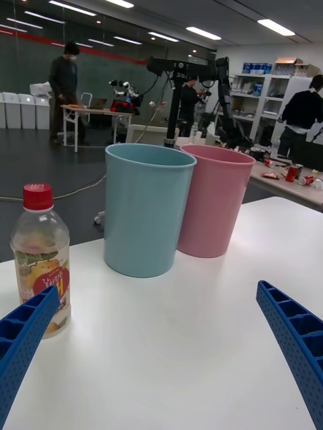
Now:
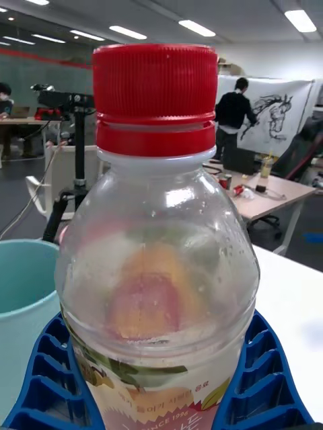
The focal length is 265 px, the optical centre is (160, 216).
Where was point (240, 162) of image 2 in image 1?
[311, 158]
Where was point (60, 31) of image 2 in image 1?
[139, 33]
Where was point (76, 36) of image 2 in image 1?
[153, 37]
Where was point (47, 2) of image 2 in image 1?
[132, 5]
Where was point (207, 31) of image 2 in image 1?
[287, 31]
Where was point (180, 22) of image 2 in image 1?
[259, 21]
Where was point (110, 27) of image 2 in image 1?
[187, 28]
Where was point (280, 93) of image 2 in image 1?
out of view
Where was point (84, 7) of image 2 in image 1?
[165, 9]
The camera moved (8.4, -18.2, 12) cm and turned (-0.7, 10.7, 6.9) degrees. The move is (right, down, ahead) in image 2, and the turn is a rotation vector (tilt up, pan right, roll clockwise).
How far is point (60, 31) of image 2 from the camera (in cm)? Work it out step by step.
Match in image 1: (139, 33)
Lens distortion: too large to triangulate
Estimated depth ≈ 605.2 cm
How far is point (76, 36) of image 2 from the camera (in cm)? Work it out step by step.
Match in image 1: (153, 37)
Lens distortion: small
With the camera's turn undone = (153, 37) rotated by (0.7, -10.7, -6.9) degrees = (80, 32)
Parallax in x = 80 - 76 = 4 px, too small to triangulate
Estimated depth ≈ 634.3 cm
